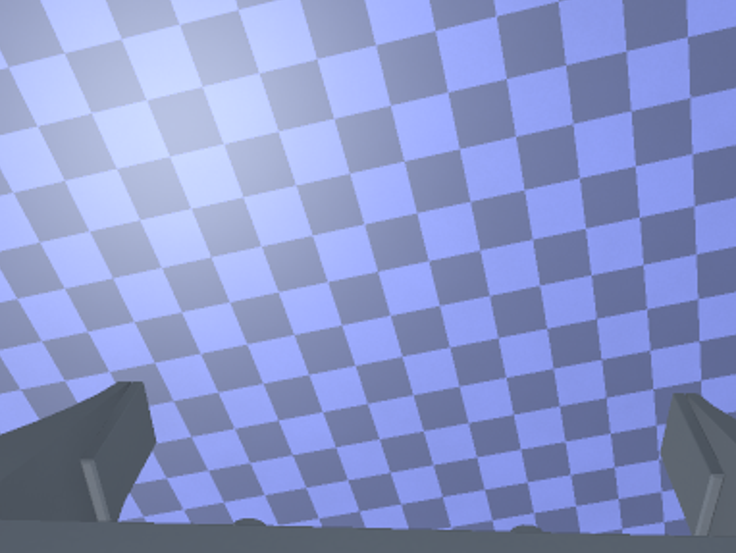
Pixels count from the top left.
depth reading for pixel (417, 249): 20.5 centimeters
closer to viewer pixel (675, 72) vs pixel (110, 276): pixel (675, 72)
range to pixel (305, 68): 18.4 centimeters
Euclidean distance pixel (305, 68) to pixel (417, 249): 5.6 centimeters
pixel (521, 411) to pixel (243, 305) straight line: 9.3 centimeters
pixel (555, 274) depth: 20.5 centimeters
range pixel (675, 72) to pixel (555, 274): 6.1 centimeters
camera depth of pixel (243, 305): 21.6 centimeters
